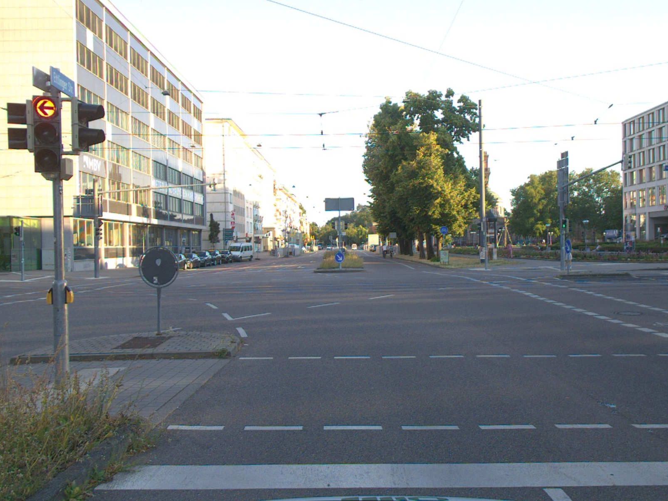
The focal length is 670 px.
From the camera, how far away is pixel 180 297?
870 inches

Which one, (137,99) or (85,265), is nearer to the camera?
(85,265)

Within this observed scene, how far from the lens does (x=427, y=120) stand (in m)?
67.0

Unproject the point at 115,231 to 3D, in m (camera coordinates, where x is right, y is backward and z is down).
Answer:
(-20.42, -63.95, -1.71)

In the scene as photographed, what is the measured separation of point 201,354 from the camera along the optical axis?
9822 millimetres

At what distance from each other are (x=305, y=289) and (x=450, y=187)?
34385mm

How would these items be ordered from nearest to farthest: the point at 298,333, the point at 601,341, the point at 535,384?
1. the point at 535,384
2. the point at 601,341
3. the point at 298,333

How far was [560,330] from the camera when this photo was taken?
12612 millimetres

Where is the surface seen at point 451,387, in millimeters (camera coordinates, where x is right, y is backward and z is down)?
(1342, -7643, 1490)

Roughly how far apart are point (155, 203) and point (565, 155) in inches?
1872

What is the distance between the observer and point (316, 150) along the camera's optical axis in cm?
2885

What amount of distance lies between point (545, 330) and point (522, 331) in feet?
1.54

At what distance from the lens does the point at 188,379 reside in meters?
8.13

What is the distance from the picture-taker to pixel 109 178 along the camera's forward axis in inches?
2392

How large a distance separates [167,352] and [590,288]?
15.4m

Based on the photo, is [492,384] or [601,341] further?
[601,341]

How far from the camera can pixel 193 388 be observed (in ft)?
24.9

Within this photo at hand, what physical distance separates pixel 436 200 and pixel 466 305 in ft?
129

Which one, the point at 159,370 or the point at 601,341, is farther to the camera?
the point at 601,341

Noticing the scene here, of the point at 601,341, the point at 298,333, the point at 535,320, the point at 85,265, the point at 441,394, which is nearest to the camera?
the point at 441,394

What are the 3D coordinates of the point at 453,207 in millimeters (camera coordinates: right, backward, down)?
(10348, -58063, -3561)

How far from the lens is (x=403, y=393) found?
24.4ft

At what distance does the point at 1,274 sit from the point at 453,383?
1811 inches
